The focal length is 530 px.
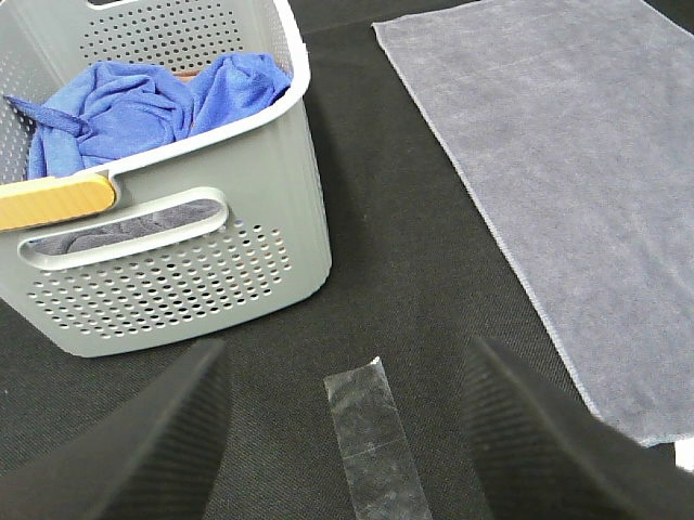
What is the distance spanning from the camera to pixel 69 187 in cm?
27.8

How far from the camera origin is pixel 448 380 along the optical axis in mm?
380

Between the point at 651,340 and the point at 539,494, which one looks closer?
the point at 539,494

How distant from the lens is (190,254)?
0.348m

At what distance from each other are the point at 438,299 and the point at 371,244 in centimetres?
8.1

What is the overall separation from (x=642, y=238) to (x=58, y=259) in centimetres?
42.9

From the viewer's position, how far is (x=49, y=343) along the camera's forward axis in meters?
0.443

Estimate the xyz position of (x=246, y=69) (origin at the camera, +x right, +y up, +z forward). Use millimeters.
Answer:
(-94, 159, 511)

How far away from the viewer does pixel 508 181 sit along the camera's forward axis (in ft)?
1.638

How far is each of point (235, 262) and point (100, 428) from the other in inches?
11.42

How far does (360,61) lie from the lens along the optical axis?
2.175 feet

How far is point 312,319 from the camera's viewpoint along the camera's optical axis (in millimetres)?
427

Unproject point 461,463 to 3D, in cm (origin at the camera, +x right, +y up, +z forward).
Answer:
(7.4, -14.5, 34.4)

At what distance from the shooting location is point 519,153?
52.2cm

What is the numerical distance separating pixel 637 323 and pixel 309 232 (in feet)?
0.805

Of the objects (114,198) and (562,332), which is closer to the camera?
(114,198)

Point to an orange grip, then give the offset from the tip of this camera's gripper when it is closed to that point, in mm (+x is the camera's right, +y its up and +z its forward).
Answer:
(54, 199), offset (-151, 51, 160)

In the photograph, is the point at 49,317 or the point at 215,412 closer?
the point at 215,412

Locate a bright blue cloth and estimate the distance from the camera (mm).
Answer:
(142, 103), 531 mm
